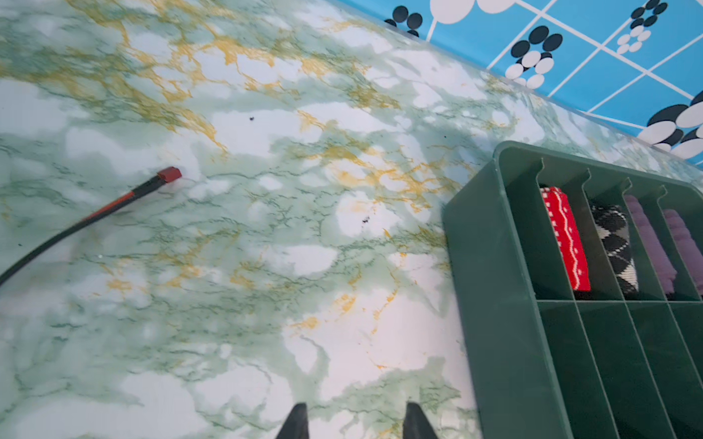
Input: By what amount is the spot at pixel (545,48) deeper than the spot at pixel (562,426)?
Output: 30.0 cm.
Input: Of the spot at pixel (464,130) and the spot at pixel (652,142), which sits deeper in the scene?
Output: The spot at pixel (652,142).
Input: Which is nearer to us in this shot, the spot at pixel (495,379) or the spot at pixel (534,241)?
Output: The spot at pixel (495,379).
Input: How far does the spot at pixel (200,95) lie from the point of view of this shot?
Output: 28.3 cm.
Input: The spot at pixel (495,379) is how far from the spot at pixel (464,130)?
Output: 25.8 cm.
